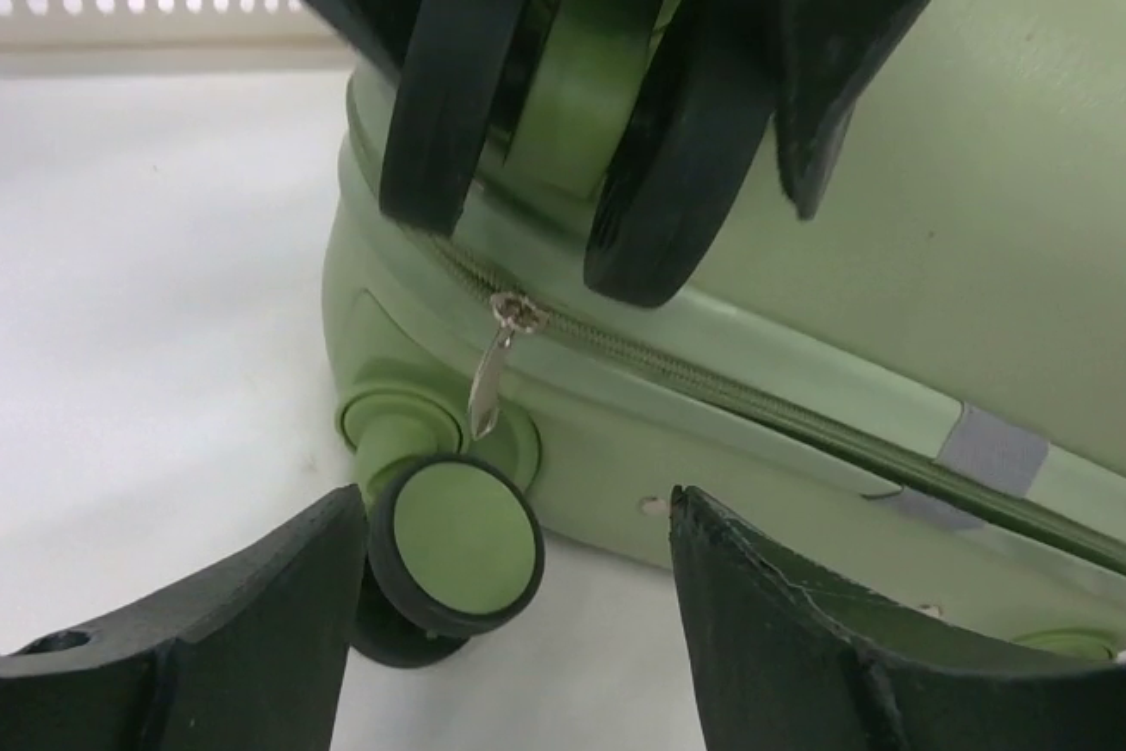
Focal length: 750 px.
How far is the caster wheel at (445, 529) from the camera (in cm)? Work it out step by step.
True size ≈ 5.3 cm
Endpoints: (413, 465), (494, 627)
Size in the image = √((494 - 413)² + (627 - 465)²) = 181 px
Distance from the camera = focal length · true size / size in the image = 750 · 5.3 / 181 = 22.0 cm
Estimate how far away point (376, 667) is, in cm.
23.3
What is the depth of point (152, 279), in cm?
29.3
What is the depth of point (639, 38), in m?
0.109
